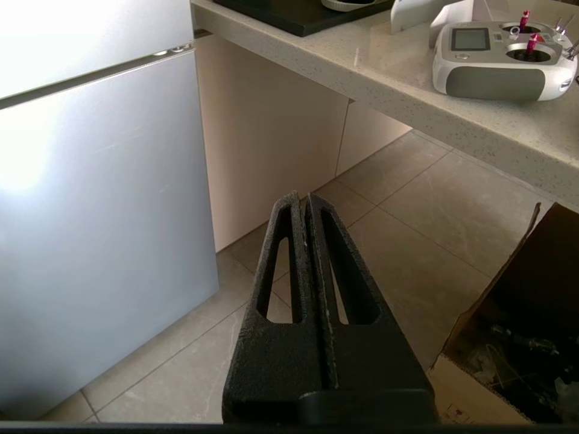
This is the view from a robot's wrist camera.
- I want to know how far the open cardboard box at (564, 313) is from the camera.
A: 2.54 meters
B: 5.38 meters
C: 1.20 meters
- C
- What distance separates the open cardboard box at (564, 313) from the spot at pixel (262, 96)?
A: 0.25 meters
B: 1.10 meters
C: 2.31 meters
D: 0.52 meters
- B
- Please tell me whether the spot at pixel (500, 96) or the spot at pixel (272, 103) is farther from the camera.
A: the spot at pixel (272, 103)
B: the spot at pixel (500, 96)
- A
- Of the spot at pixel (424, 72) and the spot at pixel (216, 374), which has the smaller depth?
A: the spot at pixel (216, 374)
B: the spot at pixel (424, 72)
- B
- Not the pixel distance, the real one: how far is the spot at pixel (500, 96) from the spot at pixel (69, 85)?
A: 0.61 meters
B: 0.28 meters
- A
